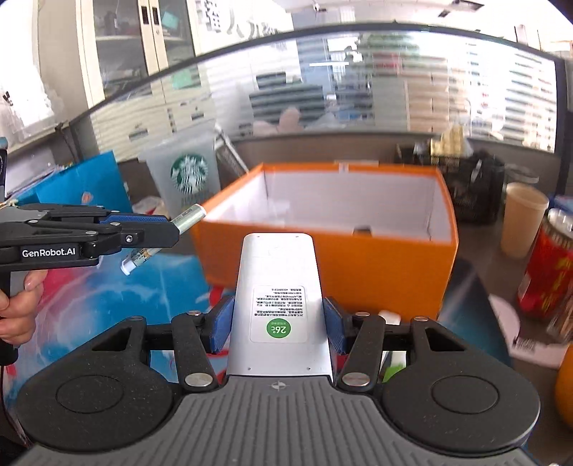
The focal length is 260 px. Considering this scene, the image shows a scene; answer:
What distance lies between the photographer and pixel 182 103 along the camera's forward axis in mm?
571

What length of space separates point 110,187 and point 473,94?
0.83m

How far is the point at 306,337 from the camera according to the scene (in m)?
0.12

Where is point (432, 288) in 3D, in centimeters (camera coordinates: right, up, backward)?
(14.1, -4.5, -21.1)

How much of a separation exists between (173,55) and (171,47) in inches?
1.85

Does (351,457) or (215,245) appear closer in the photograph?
(351,457)

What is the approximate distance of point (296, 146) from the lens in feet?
1.75

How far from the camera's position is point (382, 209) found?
0.40m

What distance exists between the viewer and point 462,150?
39.1 cm

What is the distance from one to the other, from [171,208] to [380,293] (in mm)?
413

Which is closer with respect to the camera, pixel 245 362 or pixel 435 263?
pixel 245 362

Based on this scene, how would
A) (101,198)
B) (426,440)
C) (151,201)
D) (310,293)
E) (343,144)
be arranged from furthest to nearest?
(151,201)
(101,198)
(343,144)
(310,293)
(426,440)

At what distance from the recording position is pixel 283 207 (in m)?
0.48

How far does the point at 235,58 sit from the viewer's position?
47.1cm

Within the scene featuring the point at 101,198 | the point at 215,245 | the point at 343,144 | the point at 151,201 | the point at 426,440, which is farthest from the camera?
the point at 151,201

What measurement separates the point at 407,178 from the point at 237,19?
3.04 meters

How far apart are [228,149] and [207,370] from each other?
0.48m

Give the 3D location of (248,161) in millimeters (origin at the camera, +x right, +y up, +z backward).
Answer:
(-64, 174, -590)

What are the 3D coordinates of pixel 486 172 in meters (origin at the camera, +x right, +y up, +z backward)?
(0.341, 0.106, -0.325)

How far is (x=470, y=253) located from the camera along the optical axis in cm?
31.9

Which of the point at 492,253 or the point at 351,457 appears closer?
the point at 351,457

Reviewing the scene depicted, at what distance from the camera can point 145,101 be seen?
0.60 meters

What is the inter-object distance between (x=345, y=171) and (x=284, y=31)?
0.32 m
